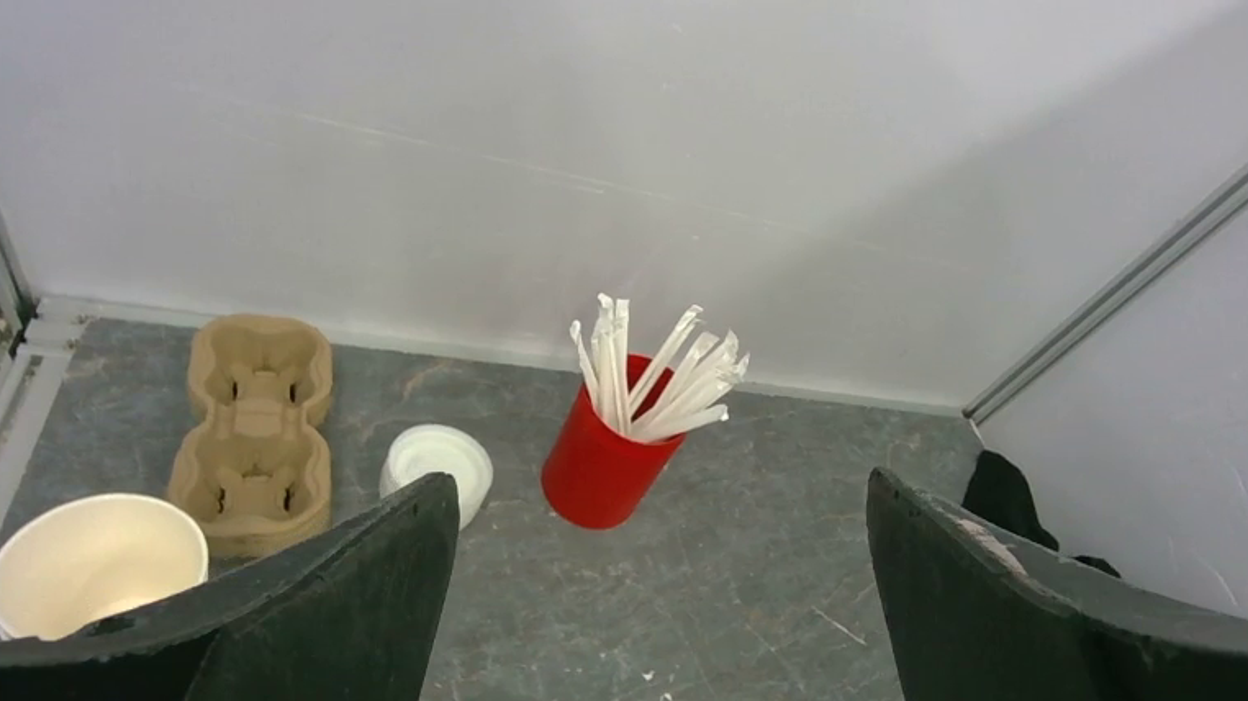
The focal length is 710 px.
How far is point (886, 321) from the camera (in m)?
0.910
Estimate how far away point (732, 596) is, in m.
0.727
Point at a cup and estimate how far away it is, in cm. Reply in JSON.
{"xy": [108, 552], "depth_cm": 41.4}
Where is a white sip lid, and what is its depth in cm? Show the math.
Position in the image: (433, 449)
Opposite edges: (388, 450), (487, 490)
Size in the image = √((487 − 388)² + (490 − 450)²) = 107 px
Physical size ≈ 9.2 cm
Distance = focal length × physical size ÷ size in the image = 710 × 9.2 ÷ 107 = 61.0 cm
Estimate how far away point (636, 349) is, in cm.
86.3
